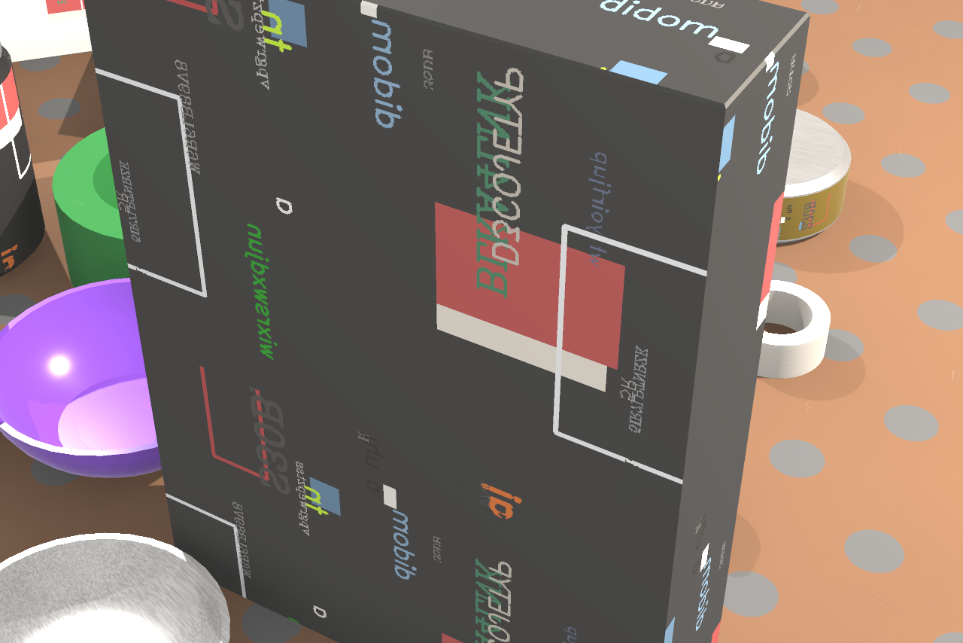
Between pixel (x=589, y=476) and pixel (x=654, y=142), the object deeper in the scene is pixel (x=589, y=476).
Measured from the camera, the closer of pixel (x=504, y=61) and pixel (x=448, y=532) is pixel (x=504, y=61).
Comparing pixel (x=737, y=269) and pixel (x=151, y=574), the smaller distance from the camera belongs to pixel (x=737, y=269).
The estimated depth of pixel (x=393, y=604) from the camera is 22.1 inches.
Taking depth into account, pixel (x=589, y=476) and pixel (x=448, y=532) are 2.8 inches apart.
